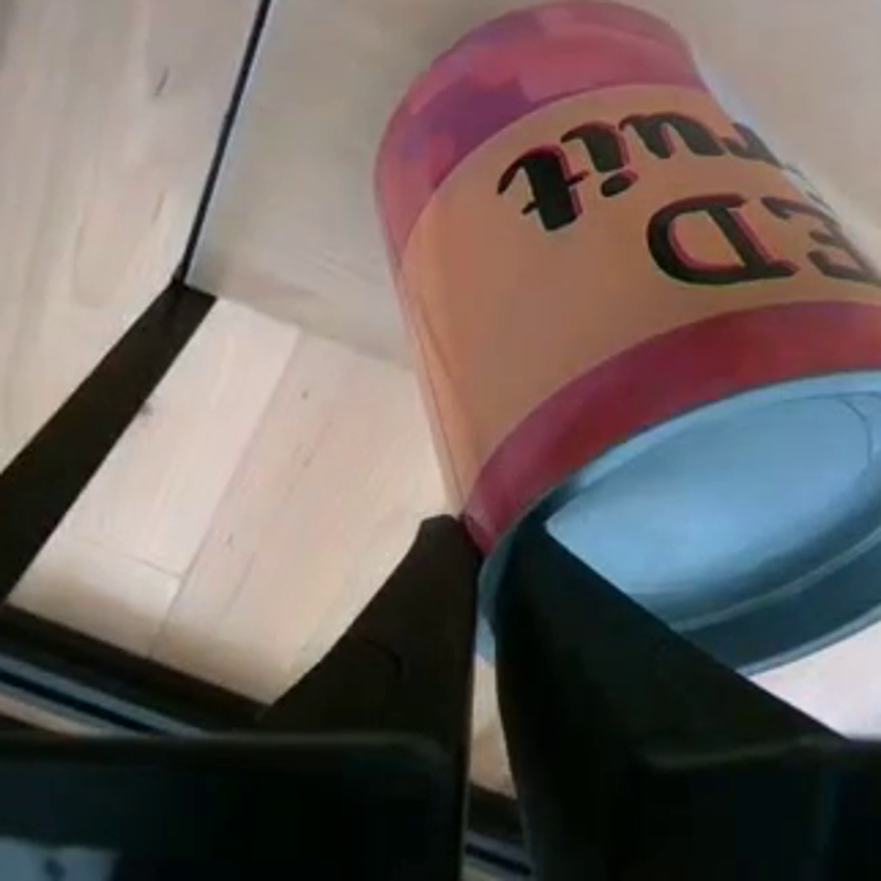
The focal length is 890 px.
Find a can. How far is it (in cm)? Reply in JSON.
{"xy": [709, 411], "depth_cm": 8.7}
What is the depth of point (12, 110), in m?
0.216
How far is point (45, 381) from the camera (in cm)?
25.4
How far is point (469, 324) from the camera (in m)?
0.112
